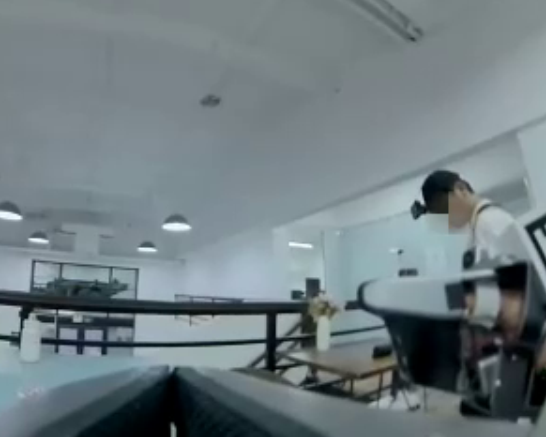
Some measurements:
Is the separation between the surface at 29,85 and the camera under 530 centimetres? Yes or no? Yes
